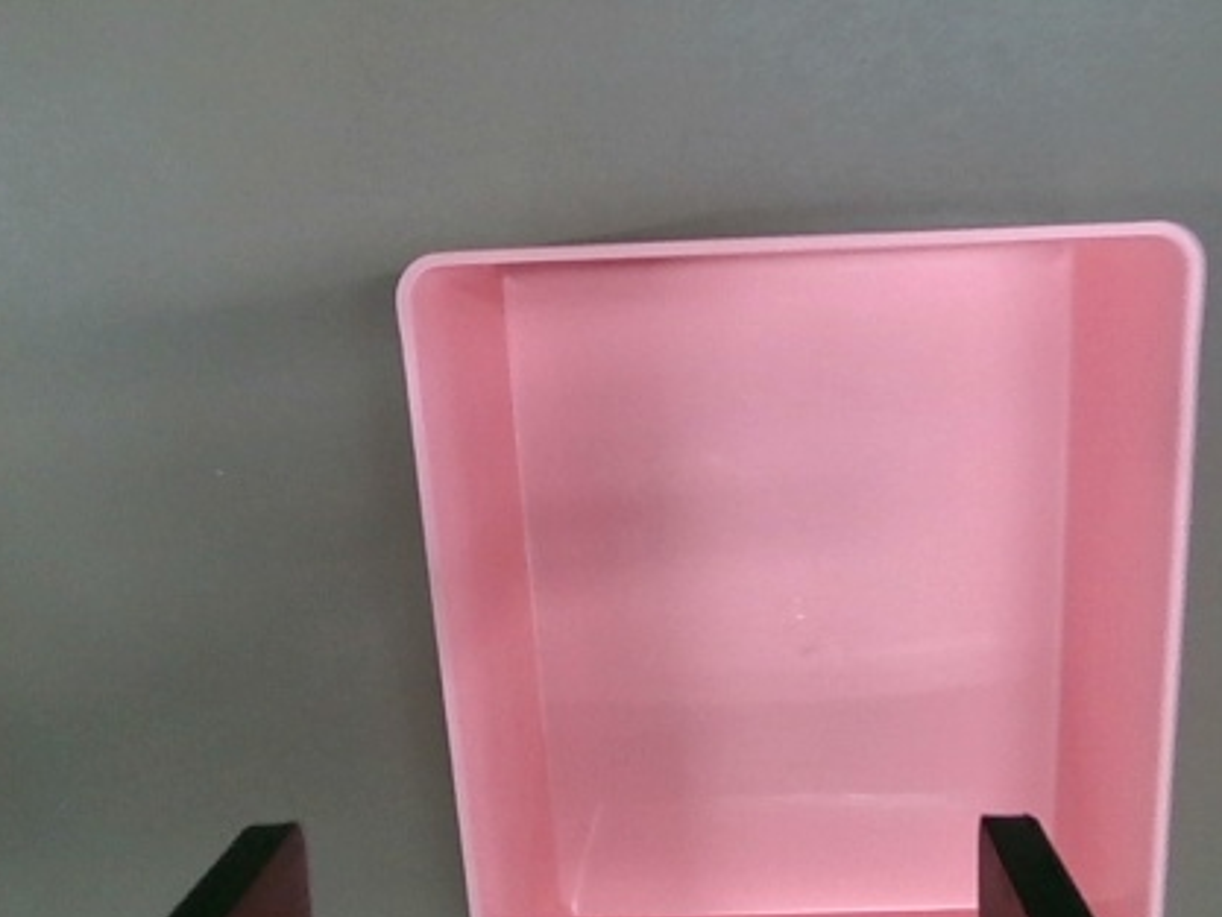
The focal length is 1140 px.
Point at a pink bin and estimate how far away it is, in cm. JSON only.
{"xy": [458, 684], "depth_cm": 38.4}
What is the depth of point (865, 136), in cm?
42.0
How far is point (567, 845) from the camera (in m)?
0.503
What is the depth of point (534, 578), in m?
0.471
